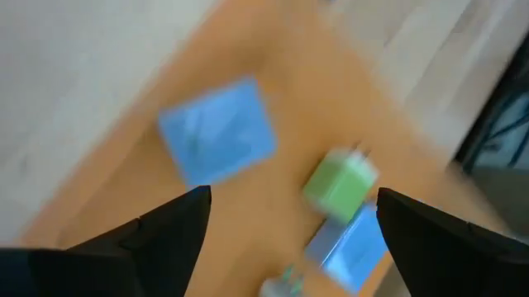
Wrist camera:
(1) do i go right to grab the green block at pixel [344, 176]? Yes or no?
Solution: yes
(2) what's the in-plane offset to the light blue block at pixel [217, 133] from the tool tip's line
(in cm) Answer in a sentence.
Solution: The alignment correction needed for the light blue block at pixel [217, 133] in the gripper frame is 4 cm to the left and 2 cm up.
